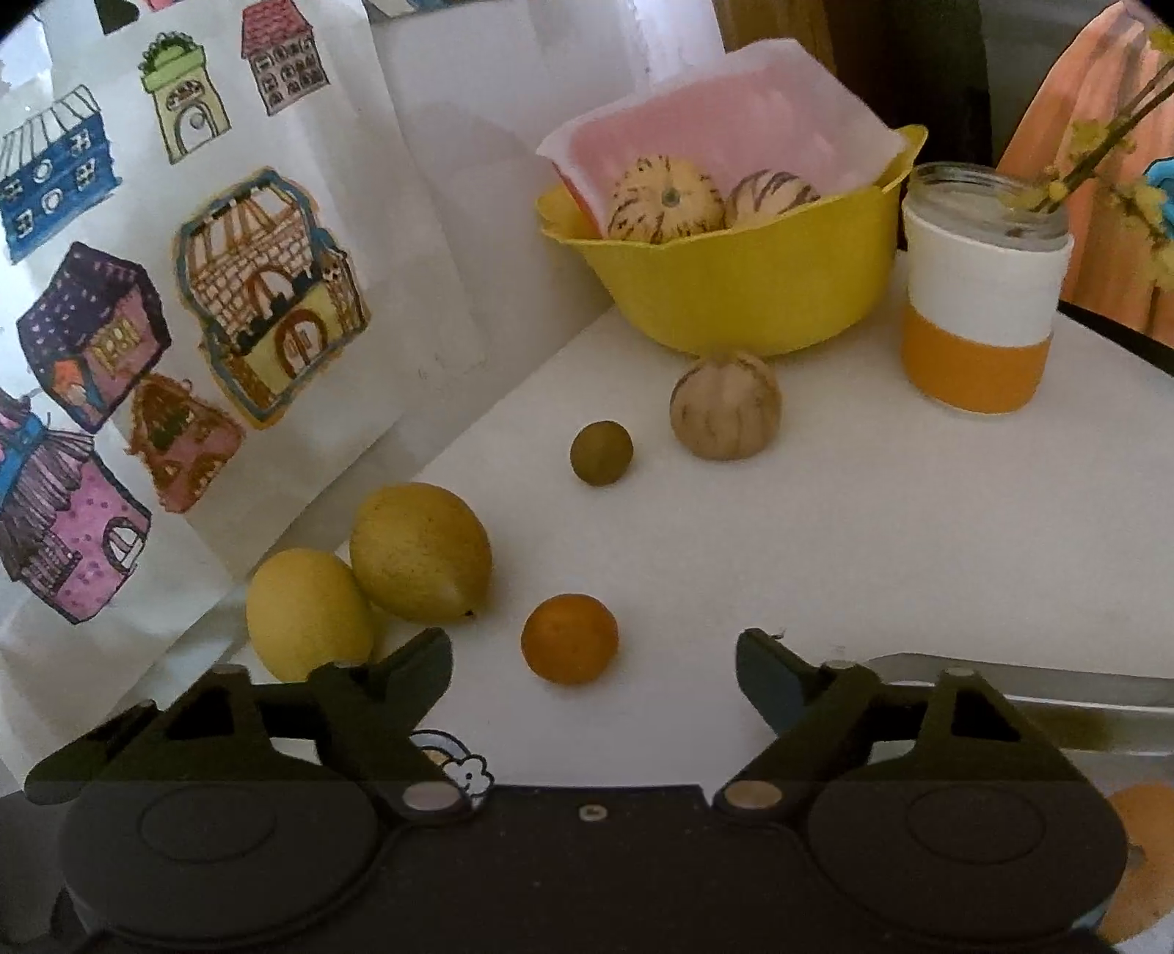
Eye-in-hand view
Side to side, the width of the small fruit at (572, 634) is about 0.033 m.
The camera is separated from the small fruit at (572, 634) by 0.177 m.
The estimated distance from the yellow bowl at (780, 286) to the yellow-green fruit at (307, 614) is 0.234 m.
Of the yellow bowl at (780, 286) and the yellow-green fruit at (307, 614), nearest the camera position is the yellow-green fruit.
